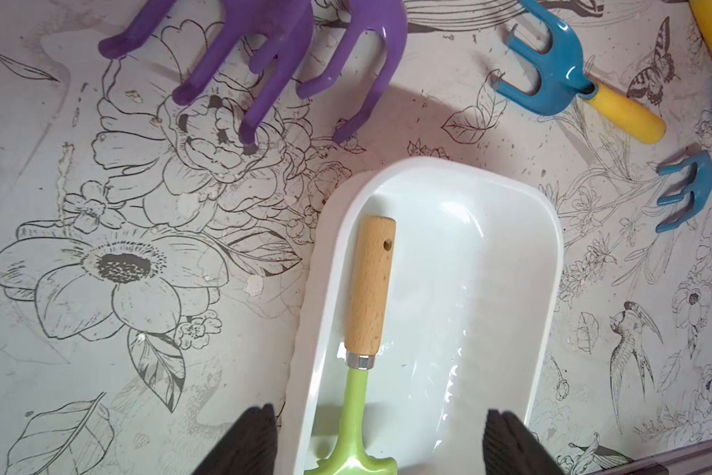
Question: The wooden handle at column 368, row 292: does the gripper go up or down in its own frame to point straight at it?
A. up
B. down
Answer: B

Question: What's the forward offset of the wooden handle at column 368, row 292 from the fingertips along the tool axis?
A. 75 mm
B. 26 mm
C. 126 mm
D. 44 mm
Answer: C

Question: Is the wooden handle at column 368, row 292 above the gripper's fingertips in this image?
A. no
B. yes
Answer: B

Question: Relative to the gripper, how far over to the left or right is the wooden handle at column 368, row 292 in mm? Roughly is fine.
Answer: Left 9 mm

